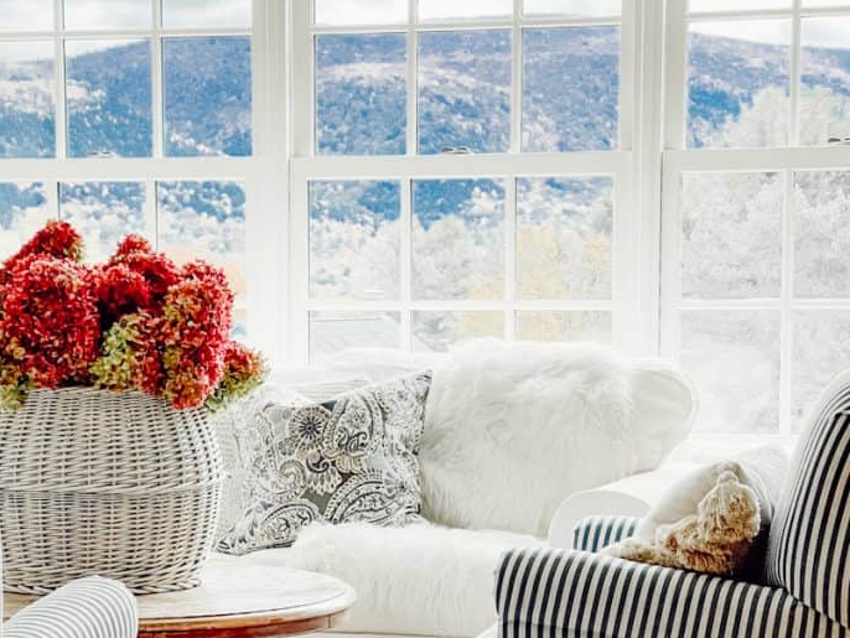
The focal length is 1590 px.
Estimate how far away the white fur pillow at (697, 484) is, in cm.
263.1
